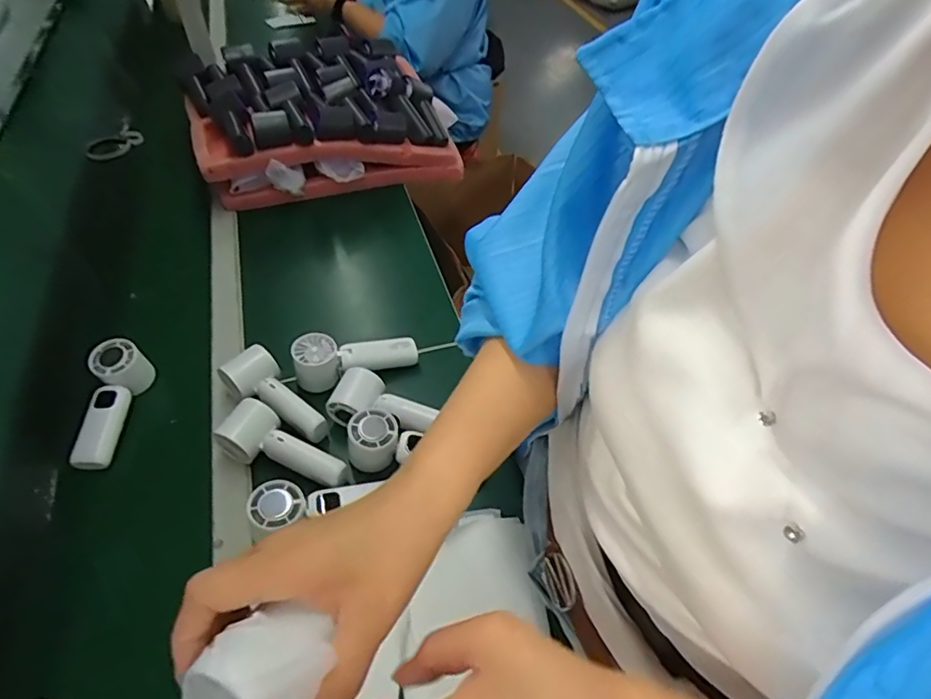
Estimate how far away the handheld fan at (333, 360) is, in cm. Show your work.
Edge pixels: (295, 377), (414, 341)
True span ≈ 15.9 cm
Span in the image = sqrt((414 - 295)^2 + (377 - 341)^2) = 124 px
Focal length ≈ 550 px
Depth = focal length * true span / span in the image = 550 * 15.9 / 124 = 70.5 cm
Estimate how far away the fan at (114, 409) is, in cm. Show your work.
Edge pixels: (126, 338), (102, 470)
True span ≈ 15.9 cm
Span in the image = sqrt((126 - 102)^2 + (470 - 338)^2) = 134 px
Depth = focal length * true span / span in the image = 550 * 15.9 / 134 = 65.3 cm
